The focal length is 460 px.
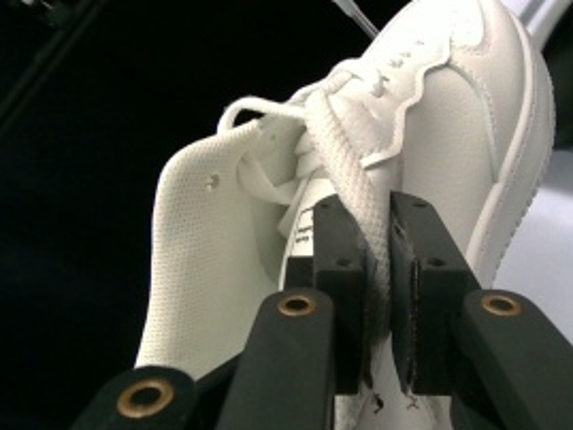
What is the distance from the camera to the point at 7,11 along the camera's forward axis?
3.284 feet

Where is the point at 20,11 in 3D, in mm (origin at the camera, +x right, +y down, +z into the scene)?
(-553, -426, 1007)

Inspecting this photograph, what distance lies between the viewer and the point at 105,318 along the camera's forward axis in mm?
1267

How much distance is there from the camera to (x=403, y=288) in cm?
8.5

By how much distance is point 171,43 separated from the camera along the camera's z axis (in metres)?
1.137

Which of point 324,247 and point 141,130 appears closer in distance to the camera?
point 324,247

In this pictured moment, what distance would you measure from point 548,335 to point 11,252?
127.4cm

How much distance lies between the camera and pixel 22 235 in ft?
3.742

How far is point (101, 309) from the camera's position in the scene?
1.256 m

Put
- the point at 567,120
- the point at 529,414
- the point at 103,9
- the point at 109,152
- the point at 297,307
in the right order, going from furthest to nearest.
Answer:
the point at 109,152
the point at 103,9
the point at 567,120
the point at 297,307
the point at 529,414

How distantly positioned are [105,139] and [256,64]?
42.4 centimetres

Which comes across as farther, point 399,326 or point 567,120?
point 567,120

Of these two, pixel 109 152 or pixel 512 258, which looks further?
pixel 109 152

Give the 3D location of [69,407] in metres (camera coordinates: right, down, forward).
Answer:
(-0.570, 0.510, 1.289)

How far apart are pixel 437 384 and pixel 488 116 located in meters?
0.115

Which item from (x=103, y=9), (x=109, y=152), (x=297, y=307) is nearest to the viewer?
(x=297, y=307)

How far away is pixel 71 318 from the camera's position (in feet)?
4.047

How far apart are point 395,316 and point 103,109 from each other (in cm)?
117.1

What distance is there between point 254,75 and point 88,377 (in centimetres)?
91.8

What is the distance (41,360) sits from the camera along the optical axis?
1233mm

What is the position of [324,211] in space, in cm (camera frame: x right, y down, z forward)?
(0.9, -0.1, 10.5)

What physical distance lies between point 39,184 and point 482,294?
1215 millimetres

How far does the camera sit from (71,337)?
1246 millimetres
